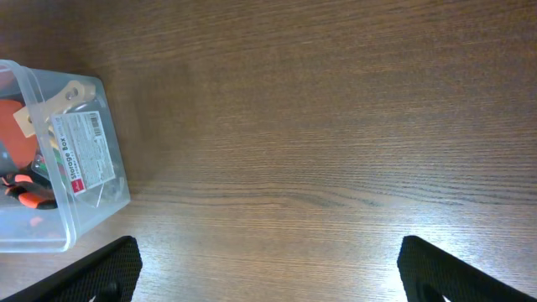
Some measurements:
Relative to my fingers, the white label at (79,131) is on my left.
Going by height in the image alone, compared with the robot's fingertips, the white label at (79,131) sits higher.
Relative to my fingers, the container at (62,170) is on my left.
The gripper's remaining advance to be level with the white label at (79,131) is 18.9 cm.
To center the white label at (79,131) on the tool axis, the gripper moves 19.5 cm to the left and 2.7 cm down.
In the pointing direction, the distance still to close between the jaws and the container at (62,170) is 15.0 cm.
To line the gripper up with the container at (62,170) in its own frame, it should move 19.3 cm to the left and 5.2 cm down.
